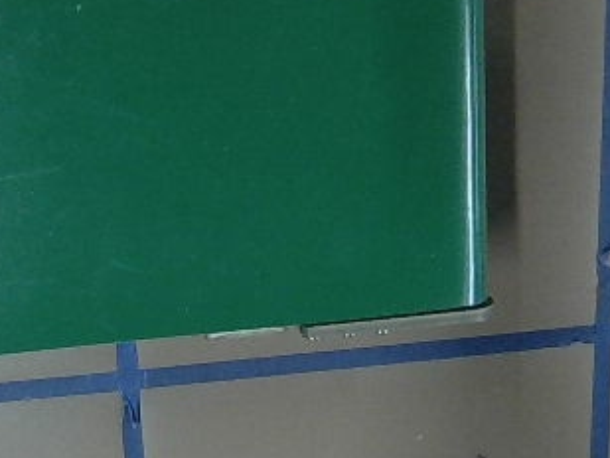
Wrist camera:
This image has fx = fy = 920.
Which is the more distant of the spot at pixel column 210, row 403 and the spot at pixel column 443, row 154? I'd go with the spot at pixel column 210, row 403.
Determine the distance from the spot at pixel column 237, row 151 to the spot at pixel column 210, row 403. Use cm. 15.1cm or so.
What's farther from the viewpoint: the spot at pixel column 577, row 370 or the spot at pixel column 131, row 145? Looks like the spot at pixel column 577, row 370.
In this picture, how far from the camera is the spot at pixel column 237, row 151? Use cm. I'd estimate 35.7cm.
